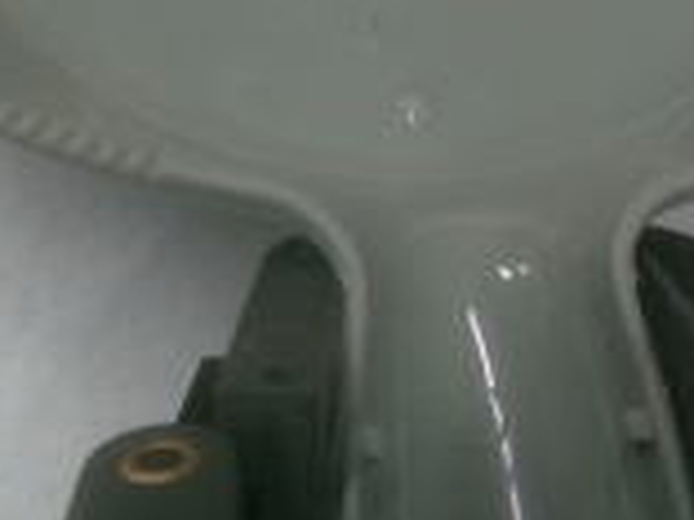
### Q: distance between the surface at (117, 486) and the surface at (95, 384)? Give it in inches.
2.2 inches

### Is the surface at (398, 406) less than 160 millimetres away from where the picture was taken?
yes

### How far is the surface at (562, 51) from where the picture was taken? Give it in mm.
147 millimetres

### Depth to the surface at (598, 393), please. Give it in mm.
80 millimetres

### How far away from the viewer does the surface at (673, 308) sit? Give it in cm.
8.3 centimetres

